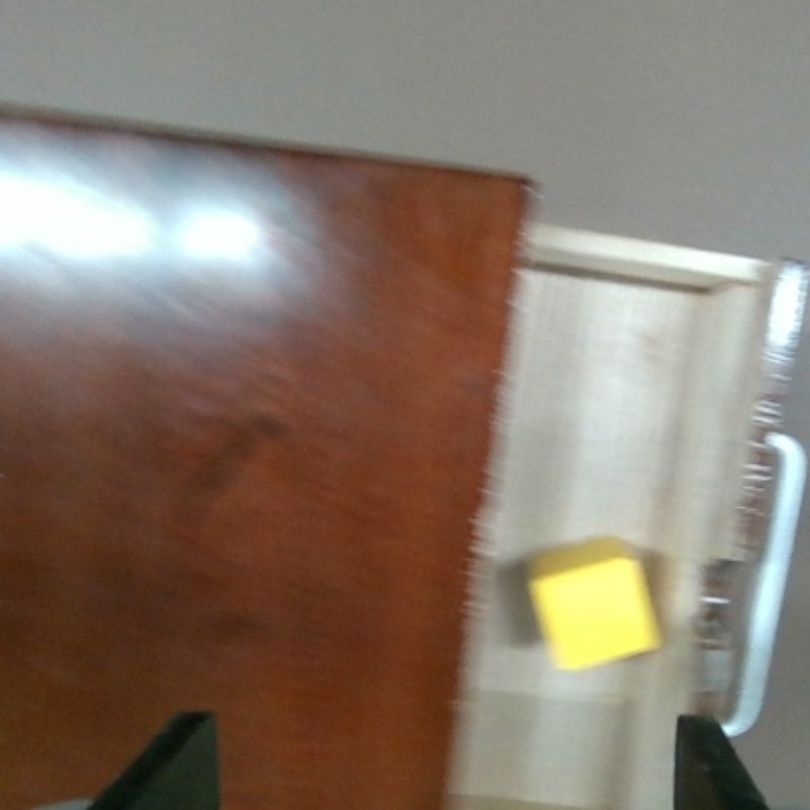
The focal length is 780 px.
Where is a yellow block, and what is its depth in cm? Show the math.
Position in the image: (589, 591)
Edges: (577, 545), (607, 659)
Apparent size = √((607 − 577)² + (659 − 545)²) = 118 px
True size ≈ 6.1 cm
Distance = focal length × true size ÷ apparent size = 780 × 6.1 ÷ 118 = 40.3 cm
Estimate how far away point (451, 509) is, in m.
0.335
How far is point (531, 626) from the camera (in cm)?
44.4
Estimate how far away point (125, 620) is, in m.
0.341
